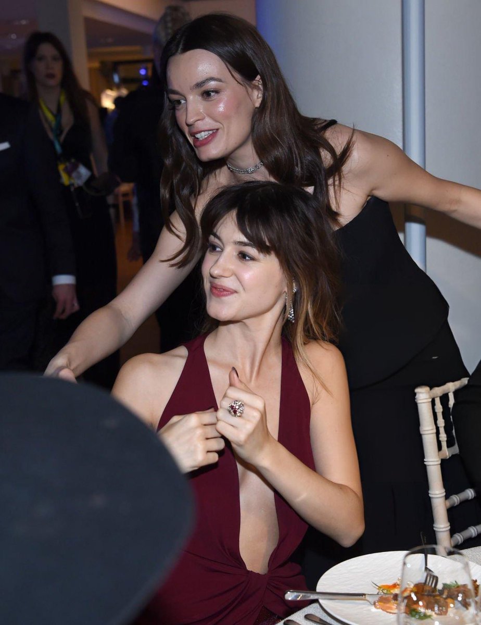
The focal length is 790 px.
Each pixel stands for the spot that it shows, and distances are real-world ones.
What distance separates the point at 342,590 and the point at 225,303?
2.15ft

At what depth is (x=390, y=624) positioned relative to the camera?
1.16 metres

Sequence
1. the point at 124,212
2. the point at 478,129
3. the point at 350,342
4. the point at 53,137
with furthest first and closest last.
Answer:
the point at 124,212 > the point at 53,137 > the point at 478,129 > the point at 350,342

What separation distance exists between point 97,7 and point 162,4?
276 cm

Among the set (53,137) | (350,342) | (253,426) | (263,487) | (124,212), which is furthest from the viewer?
(124,212)

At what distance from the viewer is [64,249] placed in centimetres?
326

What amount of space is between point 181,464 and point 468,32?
62.9 inches

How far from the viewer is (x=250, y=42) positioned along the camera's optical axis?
1792 mm

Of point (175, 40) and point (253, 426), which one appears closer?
point (253, 426)

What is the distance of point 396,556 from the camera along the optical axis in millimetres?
1331

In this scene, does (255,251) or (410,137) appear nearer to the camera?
(255,251)

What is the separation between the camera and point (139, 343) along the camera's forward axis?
6.26 m

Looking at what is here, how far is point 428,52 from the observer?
2260 millimetres

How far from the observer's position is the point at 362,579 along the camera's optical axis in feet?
4.19

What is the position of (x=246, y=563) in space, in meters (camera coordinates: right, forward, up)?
(0.01, 1.64, -0.52)

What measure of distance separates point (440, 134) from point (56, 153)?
2491 millimetres

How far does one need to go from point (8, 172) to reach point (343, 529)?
1906 millimetres

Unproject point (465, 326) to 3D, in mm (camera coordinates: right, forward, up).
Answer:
(691, 2441, -44)

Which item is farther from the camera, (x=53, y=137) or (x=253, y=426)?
(x=53, y=137)

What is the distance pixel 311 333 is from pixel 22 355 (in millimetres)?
1524

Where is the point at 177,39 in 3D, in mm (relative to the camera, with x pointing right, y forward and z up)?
(-144, 1807, 620)

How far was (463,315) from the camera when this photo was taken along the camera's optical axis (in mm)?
2434

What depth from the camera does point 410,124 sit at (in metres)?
2.21
